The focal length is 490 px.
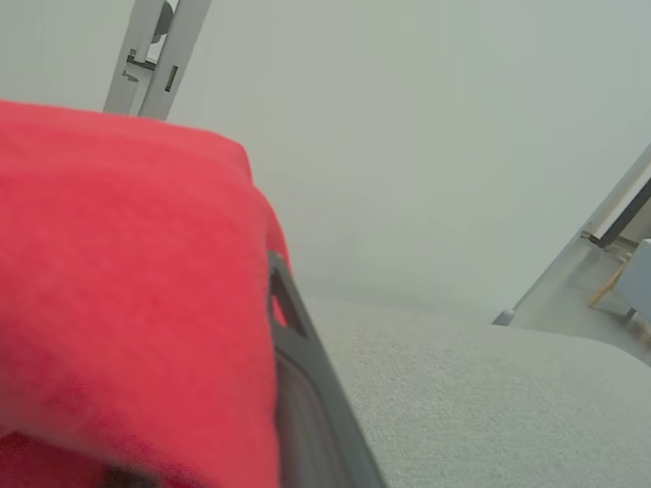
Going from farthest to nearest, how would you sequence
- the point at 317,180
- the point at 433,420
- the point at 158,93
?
the point at 317,180 → the point at 158,93 → the point at 433,420

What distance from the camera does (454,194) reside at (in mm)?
960

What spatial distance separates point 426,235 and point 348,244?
16.6 centimetres

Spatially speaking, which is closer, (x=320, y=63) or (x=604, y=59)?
(x=320, y=63)

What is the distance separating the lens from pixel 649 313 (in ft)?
8.000

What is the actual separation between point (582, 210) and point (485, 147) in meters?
0.357

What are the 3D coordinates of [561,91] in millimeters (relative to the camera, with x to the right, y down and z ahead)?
(395, -261, 916)

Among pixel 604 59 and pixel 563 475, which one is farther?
pixel 604 59

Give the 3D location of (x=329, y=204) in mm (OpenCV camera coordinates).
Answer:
(5, -67, 849)

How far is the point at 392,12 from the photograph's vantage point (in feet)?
2.264

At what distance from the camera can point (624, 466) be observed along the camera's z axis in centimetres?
58.0

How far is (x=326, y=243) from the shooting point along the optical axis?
898mm

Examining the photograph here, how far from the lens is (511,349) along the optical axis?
707 millimetres

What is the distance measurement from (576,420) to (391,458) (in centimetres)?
31.9

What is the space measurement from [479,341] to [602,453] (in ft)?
0.538

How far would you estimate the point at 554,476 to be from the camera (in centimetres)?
49.1

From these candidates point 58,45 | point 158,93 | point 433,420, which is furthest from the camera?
point 158,93

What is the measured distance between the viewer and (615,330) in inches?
103.66

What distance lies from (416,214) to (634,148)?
0.486 meters

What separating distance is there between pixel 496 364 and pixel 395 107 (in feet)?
1.292

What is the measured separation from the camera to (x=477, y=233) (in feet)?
3.471

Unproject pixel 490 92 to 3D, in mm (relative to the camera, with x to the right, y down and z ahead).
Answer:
(261, -245, 849)

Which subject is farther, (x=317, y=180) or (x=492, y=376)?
(x=317, y=180)
